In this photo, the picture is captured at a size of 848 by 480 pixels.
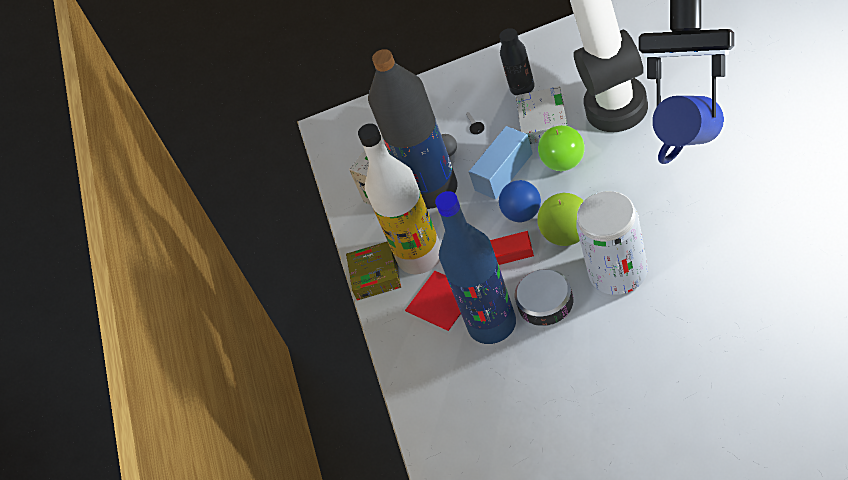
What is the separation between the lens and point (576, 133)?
80.79 inches

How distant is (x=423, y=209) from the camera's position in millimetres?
1949

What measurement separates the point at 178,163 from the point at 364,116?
3.570 feet

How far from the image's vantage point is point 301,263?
9.632 feet

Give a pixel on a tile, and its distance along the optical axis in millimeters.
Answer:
(435, 302), 1987 millimeters

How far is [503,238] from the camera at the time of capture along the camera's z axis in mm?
2003

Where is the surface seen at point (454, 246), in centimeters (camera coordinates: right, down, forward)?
(4.2, 0.9, 175.8)

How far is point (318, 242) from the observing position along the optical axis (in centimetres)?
296.1

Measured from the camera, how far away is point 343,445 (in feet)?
8.586

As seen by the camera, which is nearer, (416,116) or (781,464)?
(781,464)

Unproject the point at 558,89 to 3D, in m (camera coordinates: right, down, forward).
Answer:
(0.226, -0.253, 2.158)

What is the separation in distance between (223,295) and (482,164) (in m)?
0.548

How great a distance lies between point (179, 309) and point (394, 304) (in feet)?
1.098

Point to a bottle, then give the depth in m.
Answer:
[474, 275], 1.784 m

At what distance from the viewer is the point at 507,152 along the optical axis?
6.797 feet

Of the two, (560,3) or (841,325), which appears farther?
(560,3)

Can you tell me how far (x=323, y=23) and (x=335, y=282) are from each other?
867 mm

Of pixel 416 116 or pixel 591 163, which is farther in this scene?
pixel 591 163

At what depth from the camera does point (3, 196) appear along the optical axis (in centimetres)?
331.8
